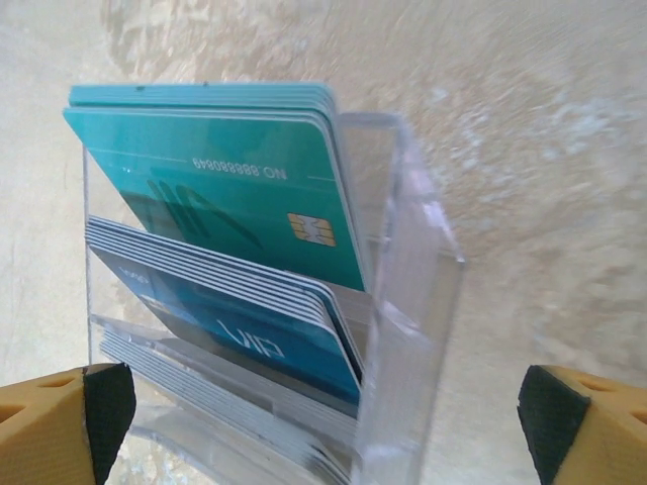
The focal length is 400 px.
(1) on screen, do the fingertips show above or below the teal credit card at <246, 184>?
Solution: below
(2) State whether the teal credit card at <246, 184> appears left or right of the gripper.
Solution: left
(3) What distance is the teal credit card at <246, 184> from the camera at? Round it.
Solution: 4in
